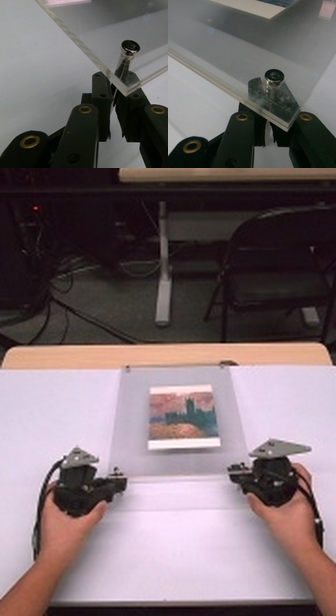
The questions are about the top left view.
Who's closer to the camera, the round silver cap at pixel <130, 46> or point <108, 31>? The round silver cap at pixel <130, 46>
Which is at less depth: point <54, 49> or point <145, 25>? Point <54, 49>
How far is point <39, 58> from me, looking through this camera? Approx. 13.8 cm
Quick one: depth of point <101, 153>? Approx. 10.8 cm
Looking at this photo, is point <20, 123> or point <102, 135> farther from where the picture was taken? Point <20, 123>
What is the direct line distance between point <39, 58> and the round silver cap at pixel <130, 46>? Approx. 9.1 cm
